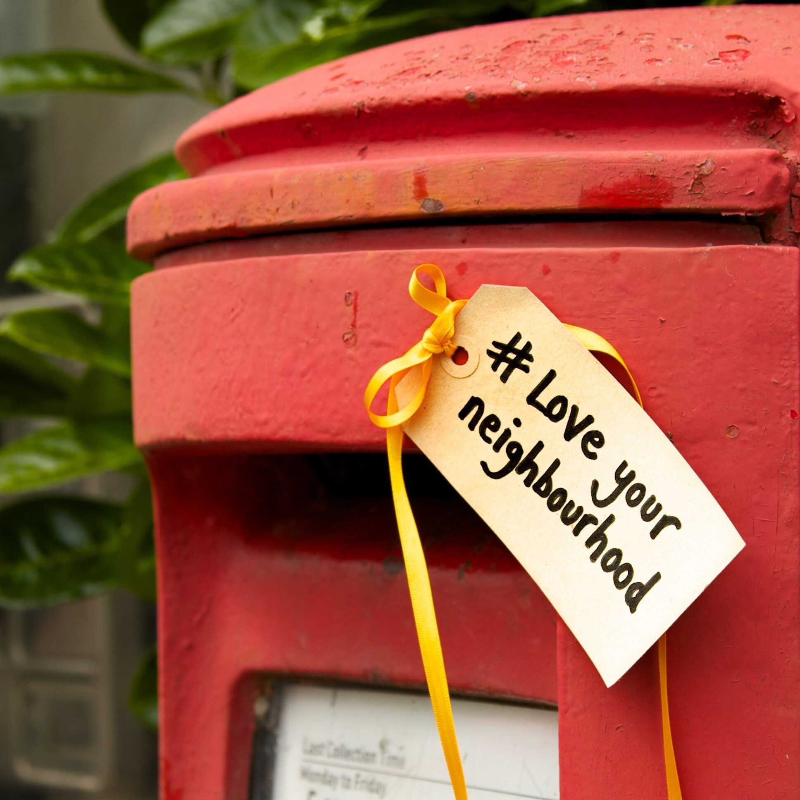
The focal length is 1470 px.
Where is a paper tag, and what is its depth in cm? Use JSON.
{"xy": [571, 476], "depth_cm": 41.7}
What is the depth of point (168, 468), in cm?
51.7
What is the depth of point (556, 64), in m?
0.444
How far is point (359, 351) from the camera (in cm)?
43.7
